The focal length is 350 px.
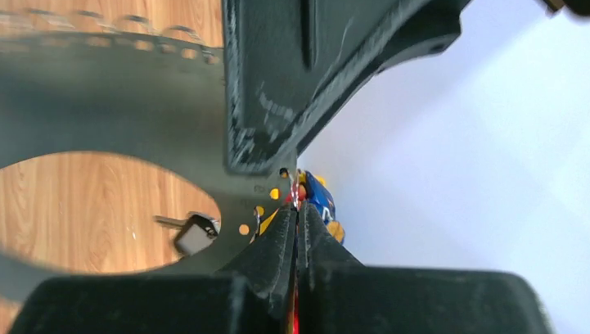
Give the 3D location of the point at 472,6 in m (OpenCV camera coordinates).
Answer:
(0.393, -0.354, 0.768)

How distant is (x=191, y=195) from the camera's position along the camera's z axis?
1.880ft

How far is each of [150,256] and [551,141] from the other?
0.763m

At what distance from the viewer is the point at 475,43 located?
2.500 feet

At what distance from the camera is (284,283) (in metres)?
0.067

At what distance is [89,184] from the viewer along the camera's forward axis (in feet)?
1.399

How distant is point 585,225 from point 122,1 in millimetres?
892

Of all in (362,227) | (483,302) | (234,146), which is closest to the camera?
(483,302)

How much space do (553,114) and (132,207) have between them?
2.575 ft

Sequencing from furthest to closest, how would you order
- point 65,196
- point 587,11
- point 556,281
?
point 556,281
point 65,196
point 587,11

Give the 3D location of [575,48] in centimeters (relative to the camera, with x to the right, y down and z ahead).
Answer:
(55.2, -23.3, 68.1)

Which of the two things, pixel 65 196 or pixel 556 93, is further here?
pixel 556 93

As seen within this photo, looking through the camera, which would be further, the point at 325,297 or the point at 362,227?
the point at 362,227

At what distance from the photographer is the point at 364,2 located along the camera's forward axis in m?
0.093

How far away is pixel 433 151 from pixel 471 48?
9.44 inches

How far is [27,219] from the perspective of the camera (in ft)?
1.192

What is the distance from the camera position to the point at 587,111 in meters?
0.669

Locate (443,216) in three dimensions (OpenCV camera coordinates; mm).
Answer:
(328, 110, 774)

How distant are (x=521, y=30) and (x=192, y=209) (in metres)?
0.747

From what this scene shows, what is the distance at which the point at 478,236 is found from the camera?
741 mm

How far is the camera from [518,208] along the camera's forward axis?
28.02 inches

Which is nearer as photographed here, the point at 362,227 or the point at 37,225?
the point at 37,225

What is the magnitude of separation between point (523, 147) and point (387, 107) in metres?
0.296
